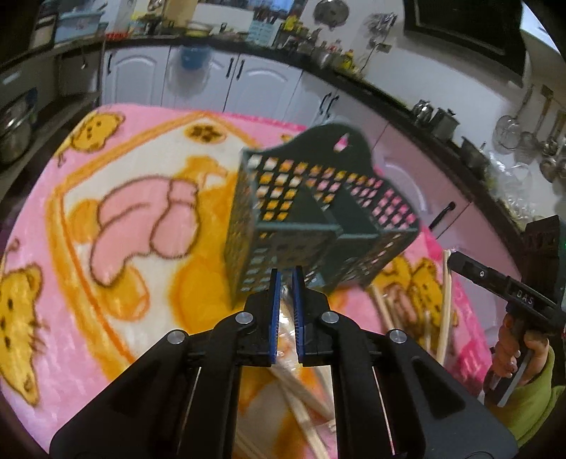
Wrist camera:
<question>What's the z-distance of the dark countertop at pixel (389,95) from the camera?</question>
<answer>about 889 millimeters</answer>
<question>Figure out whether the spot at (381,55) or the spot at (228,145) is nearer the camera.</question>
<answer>the spot at (228,145)</answer>
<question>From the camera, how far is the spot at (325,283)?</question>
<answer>about 219 millimeters</answer>
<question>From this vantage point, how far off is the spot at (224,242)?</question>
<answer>about 240 millimeters</answer>
